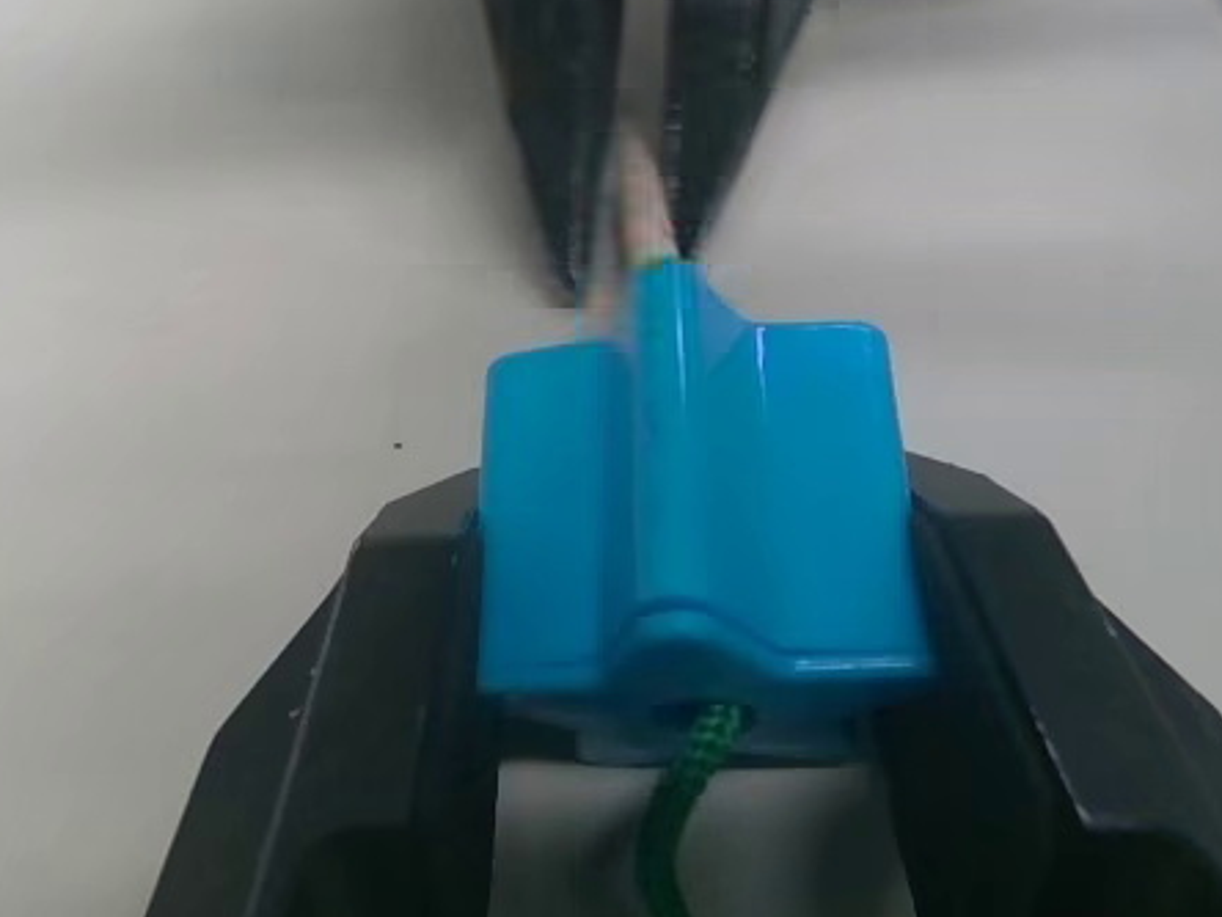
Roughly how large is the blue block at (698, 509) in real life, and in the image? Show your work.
True size ≈ 3.1 cm
Edge pixels: (480, 509), (909, 509)
Apparent size = 909 - 480 = 429 px
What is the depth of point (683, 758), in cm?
7.8
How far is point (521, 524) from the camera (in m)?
0.078
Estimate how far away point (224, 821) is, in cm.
6.1
